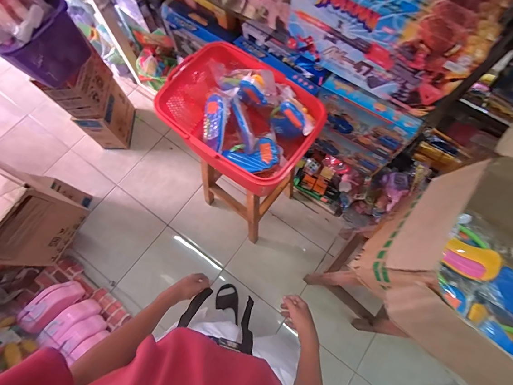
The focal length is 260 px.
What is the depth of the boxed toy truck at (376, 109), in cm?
75.3
